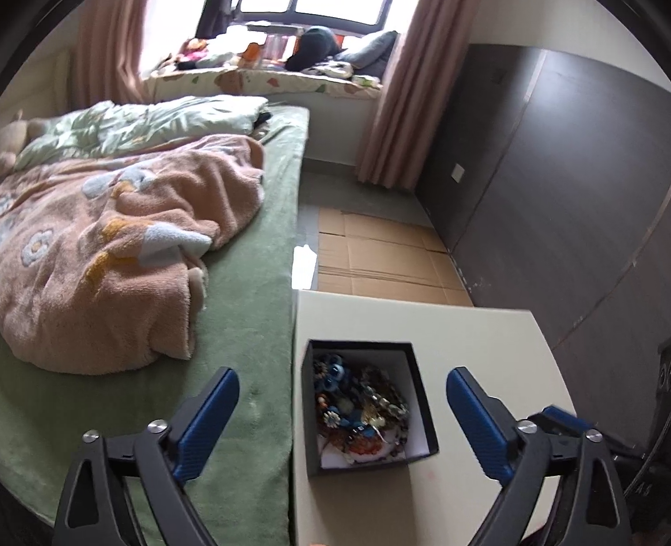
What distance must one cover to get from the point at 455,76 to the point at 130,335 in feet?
6.011

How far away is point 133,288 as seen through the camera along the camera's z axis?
0.204 metres

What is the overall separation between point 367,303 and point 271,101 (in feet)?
5.067

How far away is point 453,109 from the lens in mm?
1329

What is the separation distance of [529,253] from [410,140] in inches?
41.25

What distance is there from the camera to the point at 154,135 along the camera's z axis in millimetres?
570

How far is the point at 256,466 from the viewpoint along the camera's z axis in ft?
0.622

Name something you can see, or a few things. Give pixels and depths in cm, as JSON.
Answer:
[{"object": "dark panelled wall", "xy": [560, 184], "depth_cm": 65.6}, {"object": "bed", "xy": [260, 339], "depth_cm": 29.3}, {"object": "pink fleece blanket", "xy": [118, 251], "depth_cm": 20.9}, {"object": "small black box", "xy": [421, 405], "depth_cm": 21.7}, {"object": "cream table", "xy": [485, 339], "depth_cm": 36.2}]

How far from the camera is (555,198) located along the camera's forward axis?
2.233ft

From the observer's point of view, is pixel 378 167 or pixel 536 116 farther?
pixel 378 167

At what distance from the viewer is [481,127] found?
3.589 ft

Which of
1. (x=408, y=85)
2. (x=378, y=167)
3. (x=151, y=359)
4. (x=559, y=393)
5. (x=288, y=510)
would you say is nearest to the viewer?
(x=288, y=510)

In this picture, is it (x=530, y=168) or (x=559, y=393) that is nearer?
(x=559, y=393)

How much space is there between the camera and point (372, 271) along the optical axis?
1.129 metres

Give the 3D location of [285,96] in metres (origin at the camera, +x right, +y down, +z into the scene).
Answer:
(-0.304, -1.067, 1.370)

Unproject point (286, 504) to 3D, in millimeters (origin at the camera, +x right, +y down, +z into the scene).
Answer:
(-45, 202, 172)

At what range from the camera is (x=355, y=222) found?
1380 mm

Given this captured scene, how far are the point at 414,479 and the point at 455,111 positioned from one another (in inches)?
68.87
